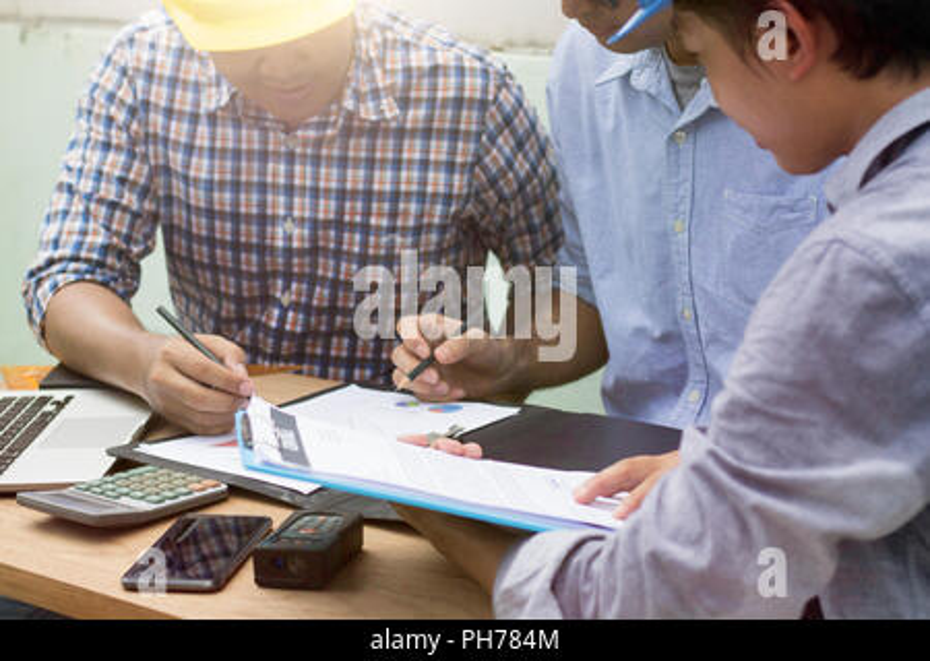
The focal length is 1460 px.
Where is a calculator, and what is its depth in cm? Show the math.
Position in the image: (127, 496)
Edges: (19, 502), (228, 490)
Size in pixels = √((228 − 19)² + (502 − 490)²) = 209 px
Actual size ≈ 15.6 cm
Depth = focal length × actual size ÷ size in pixels = 1460 × 15.6 ÷ 209 = 109.0 cm
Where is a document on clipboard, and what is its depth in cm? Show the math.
Position in the image: (410, 471)
Edges: (236, 430), (616, 521)
Size in pixels = √((616 − 236)² + (521 − 430)²) = 391 px
Actual size ≈ 26.8 cm
Depth = focal length × actual size ÷ size in pixels = 1460 × 26.8 ÷ 391 = 100.1 cm
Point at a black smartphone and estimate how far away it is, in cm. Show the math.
Position in the image: (197, 554)
Edges: (122, 585), (269, 523)
Size in pixels = √((269 − 122)² + (585 − 523)²) = 160 px
Actual size ≈ 11.1 cm
Depth = focal length × actual size ÷ size in pixels = 1460 × 11.1 ÷ 160 = 101.3 cm
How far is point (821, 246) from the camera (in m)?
0.829
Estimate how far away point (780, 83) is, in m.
0.905
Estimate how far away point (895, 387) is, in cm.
81.4
